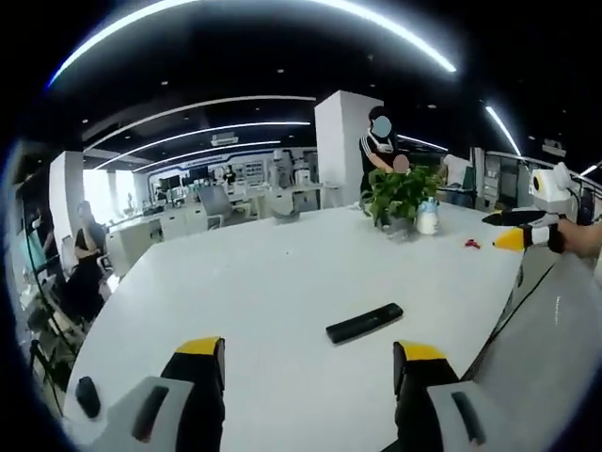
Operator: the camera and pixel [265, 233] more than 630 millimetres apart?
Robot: yes
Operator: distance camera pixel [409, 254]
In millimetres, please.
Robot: 582 millimetres
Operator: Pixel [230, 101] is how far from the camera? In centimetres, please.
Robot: 287.8 centimetres
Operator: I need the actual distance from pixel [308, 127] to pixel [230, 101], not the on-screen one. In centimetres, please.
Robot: 257.2 centimetres
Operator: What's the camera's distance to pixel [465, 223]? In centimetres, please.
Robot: 84.5 centimetres
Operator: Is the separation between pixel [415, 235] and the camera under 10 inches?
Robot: no
